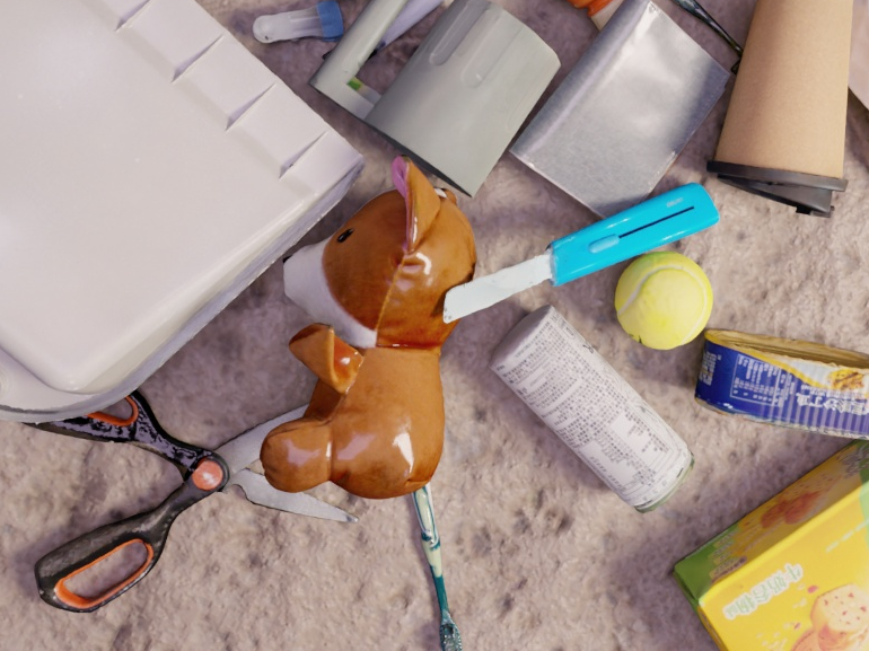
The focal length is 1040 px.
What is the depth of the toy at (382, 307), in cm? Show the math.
Edges: (397, 157), (356, 496)
True span ≈ 20.6 cm
Span in pixels = sqrt((397 - 356)^2 + (496 - 157)^2) = 341 px
Depth = focal length * true span / span in pixels = 1040 * 20.6 / 341 = 62.8 cm
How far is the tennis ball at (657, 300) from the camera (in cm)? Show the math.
Edges: (663, 250), (663, 350)
True span ≈ 6.6 cm
Span in pixels = 350 - 250 = 100 px
Depth = focal length * true span / span in pixels = 1040 * 6.6 / 100 = 68.6 cm
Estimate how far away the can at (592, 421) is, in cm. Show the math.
Edges: (511, 329), (672, 493)
True span ≈ 15.3 cm
Span in pixels = sqrt((672 - 511)^2 + (493 - 329)^2) = 230 px
Depth = focal length * true span / span in pixels = 1040 * 15.3 / 230 = 69.2 cm
